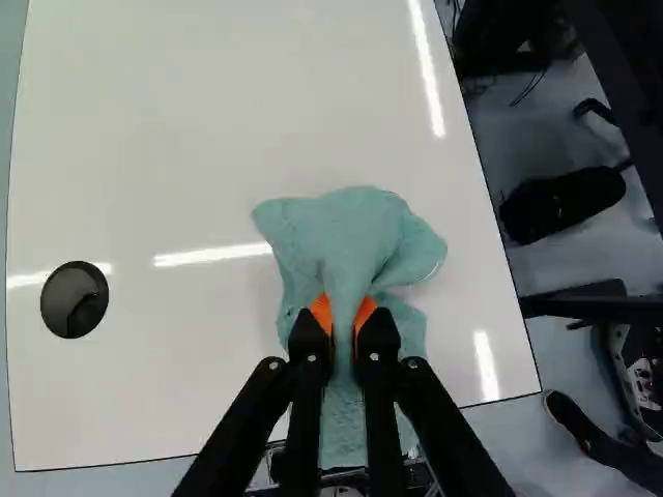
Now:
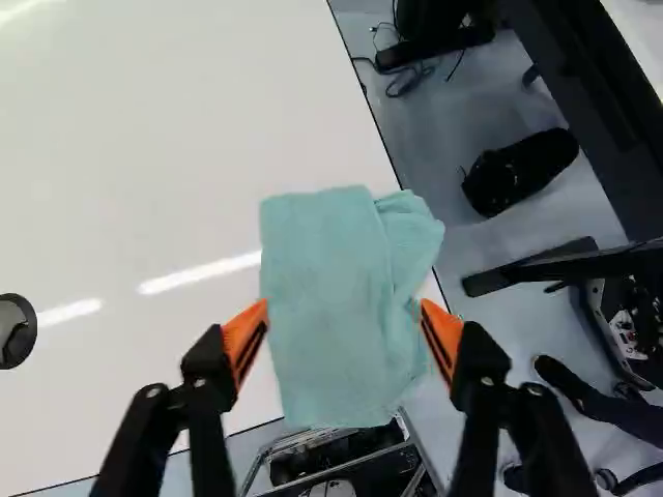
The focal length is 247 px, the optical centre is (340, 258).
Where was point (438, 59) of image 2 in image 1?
[492, 79]
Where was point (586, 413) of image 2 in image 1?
[591, 455]
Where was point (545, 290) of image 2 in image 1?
[567, 326]
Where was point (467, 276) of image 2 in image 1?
hidden
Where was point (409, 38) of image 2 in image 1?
[465, 55]
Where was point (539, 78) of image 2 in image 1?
[591, 113]
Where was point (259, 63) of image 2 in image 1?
[365, 68]
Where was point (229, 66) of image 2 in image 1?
[334, 67]
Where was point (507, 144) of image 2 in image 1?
[549, 174]
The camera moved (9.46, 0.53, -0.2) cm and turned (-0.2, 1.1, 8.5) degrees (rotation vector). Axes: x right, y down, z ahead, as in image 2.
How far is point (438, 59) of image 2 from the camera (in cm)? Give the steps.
Match in image 1: (492, 79)
Lens distortion: small
Corrected for the turn = (492, 79) rotated by (0.2, -1.1, -8.5) degrees = (458, 60)
Disparity in x = 458 - 438 = 20 px
Pixels from centre = 458 - 340 = 118 px
Depth = (focal length * move right - pixels from centre * move ahead) / disparity = (247 * 9.46 - 118 * (-0.2)) / 20 = (2336.62 - (-23.6)) / 20 = 2360.22 / 20 = 118.0 cm
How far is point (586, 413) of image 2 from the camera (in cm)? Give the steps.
Match in image 1: (591, 455)
Lens distortion: too large to triangulate
Estimated depth: about 86.3 cm
